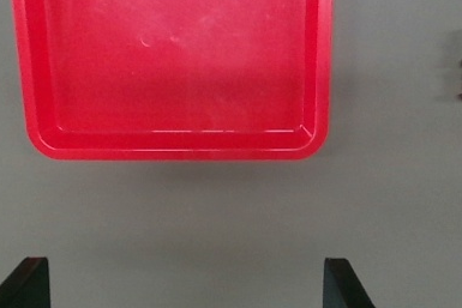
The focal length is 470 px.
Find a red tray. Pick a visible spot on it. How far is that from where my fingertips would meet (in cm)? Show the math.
Where the fingertips would meet: at (188, 268), depth ~ 16.4 cm
Red tray: at (174, 26), depth ~ 50.9 cm
Forward = object depth - fingertip depth = 50.9 - 16.4 = 34.5 cm
Right of the fingertips ~ -3.6 cm
Down from the fingertips ~ -13.4 cm
Straight-line distance = sqrt(forward**2 + right**2 + down**2) = sqrt(34.5**2 + (-3.6)**2 + (-13.4)**2) = 37.2 cm
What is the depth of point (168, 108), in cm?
53.1
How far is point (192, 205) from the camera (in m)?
0.558
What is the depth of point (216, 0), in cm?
50.1
